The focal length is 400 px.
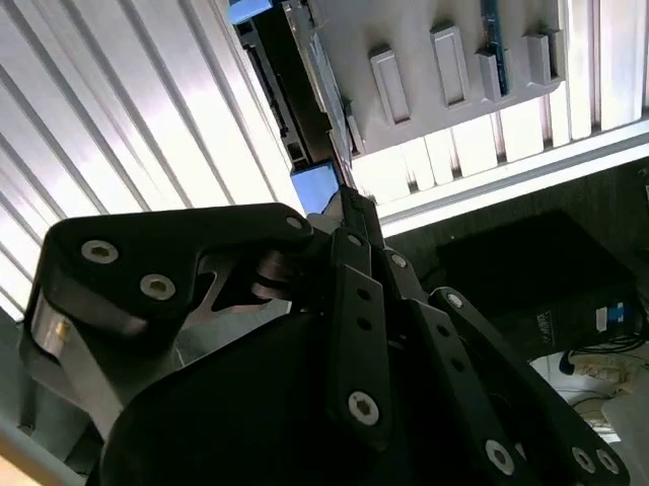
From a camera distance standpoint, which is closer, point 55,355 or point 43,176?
point 55,355

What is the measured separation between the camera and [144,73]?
311mm

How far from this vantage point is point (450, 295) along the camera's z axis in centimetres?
12.1

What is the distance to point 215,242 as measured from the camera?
0.094 metres

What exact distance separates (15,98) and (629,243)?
5.377 feet

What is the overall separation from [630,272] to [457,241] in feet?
1.591

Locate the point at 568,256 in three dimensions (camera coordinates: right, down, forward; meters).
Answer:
(0.675, 0.047, 1.098)

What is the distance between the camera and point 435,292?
12.1cm

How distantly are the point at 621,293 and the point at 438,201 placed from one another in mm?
885

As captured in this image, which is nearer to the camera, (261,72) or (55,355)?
(55,355)

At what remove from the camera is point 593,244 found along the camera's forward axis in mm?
1093

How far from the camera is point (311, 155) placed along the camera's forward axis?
18.7 cm

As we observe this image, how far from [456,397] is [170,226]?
0.070 m

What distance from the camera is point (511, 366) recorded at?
3.91 inches

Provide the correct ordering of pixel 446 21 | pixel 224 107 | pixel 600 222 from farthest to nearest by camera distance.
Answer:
pixel 600 222 → pixel 224 107 → pixel 446 21

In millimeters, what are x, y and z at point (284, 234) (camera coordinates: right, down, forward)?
(-10, -1, 108)

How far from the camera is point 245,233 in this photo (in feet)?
0.334

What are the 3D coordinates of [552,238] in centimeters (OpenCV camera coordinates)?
(67.8, -0.4, 118.3)

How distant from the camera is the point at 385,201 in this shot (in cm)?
36.9

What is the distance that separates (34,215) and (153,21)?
218 mm

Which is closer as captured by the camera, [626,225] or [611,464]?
[611,464]

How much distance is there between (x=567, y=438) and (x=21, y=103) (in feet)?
1.343

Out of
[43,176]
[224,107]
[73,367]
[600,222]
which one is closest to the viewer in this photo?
[73,367]
